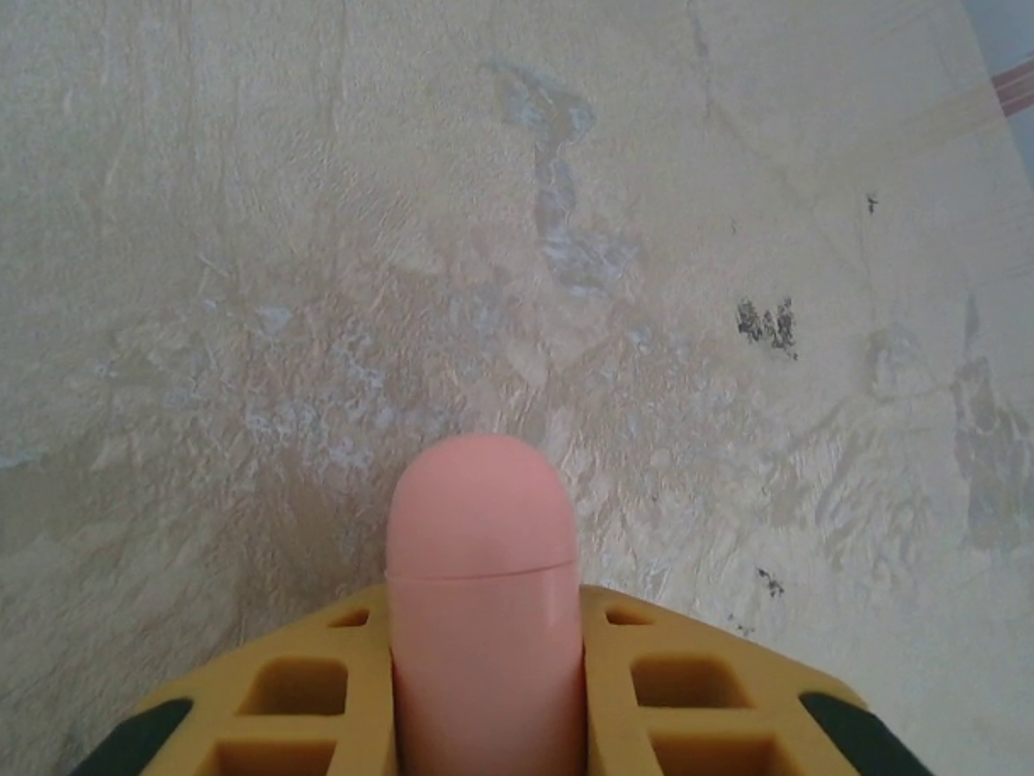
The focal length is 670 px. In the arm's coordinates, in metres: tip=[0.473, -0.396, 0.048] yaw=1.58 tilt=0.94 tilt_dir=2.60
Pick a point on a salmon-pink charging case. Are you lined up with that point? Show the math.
Salmon-pink charging case: at (484, 608)
Spot straight below the gripper: (404, 618)
Offset right in the image ~ -0.017 m (as if seen from straight overhead; perspective puts the point's pixel right of the landing spot)
Offset up in the image ~ 0.003 m
Image right, in the arm's axes = (cos(yaw), sin(yaw)) = (cos(1.58), sin(1.58)) = (-0.009, 1.000)
Image up, in the arm's axes = (-sin(yaw), cos(yaw)) = (-1.000, -0.009)
Move = offset right * image right + offset up * image up = -0.017 * (-0.009, 1.000) + 0.003 * (-1.000, -0.009) = (-0.003, -0.017) m
Goal = tip + move = (0.473, -0.396) + (-0.003, -0.017) = (0.470, -0.413) m
Distance to move = sqrt((-0.003)**2 + (-0.017)**2) = 0.017 m
Lined up (within 0.02 m)? 0.017 < 0.02, so yes
